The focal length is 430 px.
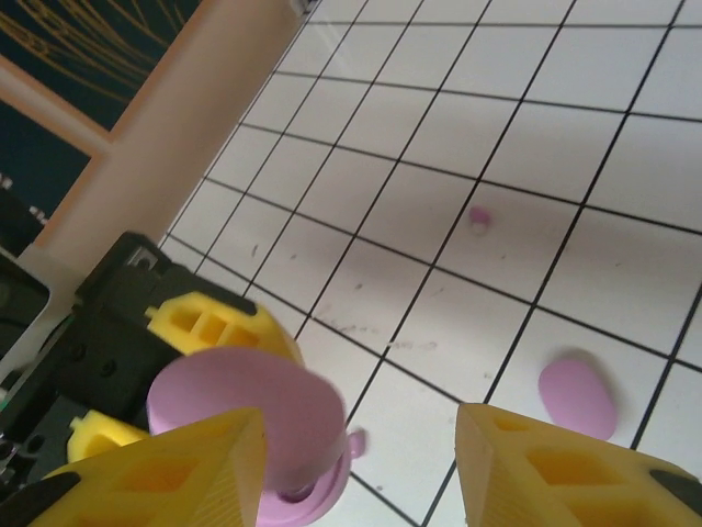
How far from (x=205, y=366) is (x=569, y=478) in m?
0.103

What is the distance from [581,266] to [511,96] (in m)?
0.206

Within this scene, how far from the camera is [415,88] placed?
524 mm

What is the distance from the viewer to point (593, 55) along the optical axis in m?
0.429

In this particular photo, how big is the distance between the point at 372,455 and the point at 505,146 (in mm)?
321

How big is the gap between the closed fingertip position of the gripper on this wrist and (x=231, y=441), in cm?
3.0

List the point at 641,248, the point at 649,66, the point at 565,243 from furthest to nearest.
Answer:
the point at 649,66, the point at 565,243, the point at 641,248

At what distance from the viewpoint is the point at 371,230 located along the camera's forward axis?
47.0 centimetres

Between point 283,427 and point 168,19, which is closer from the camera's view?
point 283,427

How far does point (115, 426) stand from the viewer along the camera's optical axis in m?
0.138

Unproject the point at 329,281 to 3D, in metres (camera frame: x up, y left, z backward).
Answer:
(-0.015, 0.023, -0.469)

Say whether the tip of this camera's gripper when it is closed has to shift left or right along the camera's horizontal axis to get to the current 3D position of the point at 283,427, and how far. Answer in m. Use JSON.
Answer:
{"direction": "left", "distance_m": 0.021}

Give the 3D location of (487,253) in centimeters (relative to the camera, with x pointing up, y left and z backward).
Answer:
(1.4, -12.6, -39.8)

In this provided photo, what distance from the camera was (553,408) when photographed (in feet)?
1.028

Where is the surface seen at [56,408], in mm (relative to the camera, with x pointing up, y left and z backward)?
(-47, 98, -142)

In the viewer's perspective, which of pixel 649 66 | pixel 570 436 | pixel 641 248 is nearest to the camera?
pixel 570 436

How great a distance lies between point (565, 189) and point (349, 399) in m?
0.275

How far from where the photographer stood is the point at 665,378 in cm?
30.2

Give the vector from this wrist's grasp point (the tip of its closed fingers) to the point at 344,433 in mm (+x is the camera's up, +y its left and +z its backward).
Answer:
(-13, 4, -31)

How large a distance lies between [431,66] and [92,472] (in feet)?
1.822

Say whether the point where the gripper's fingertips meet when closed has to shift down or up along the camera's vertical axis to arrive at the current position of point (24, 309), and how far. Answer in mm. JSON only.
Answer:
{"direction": "up", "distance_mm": 20}

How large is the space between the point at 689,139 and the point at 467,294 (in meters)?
0.222

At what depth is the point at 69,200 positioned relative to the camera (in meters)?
0.596

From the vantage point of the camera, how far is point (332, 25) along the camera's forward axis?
65.7cm

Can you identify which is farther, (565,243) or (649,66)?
(649,66)

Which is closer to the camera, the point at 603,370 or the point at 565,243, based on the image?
the point at 603,370

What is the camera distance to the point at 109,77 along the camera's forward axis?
589 mm
